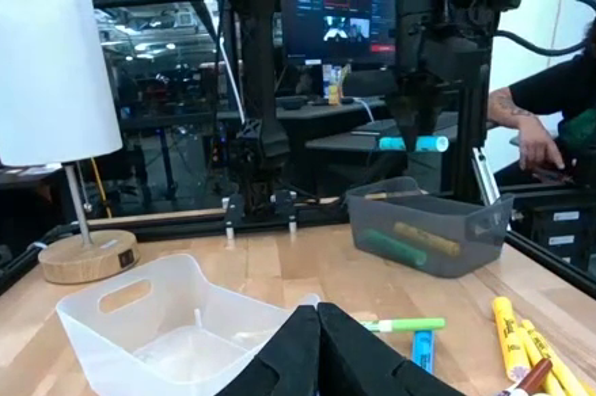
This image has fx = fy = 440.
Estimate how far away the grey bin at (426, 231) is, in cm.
58.2
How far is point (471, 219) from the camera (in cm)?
51.2
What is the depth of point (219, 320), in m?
0.445
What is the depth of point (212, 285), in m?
0.434
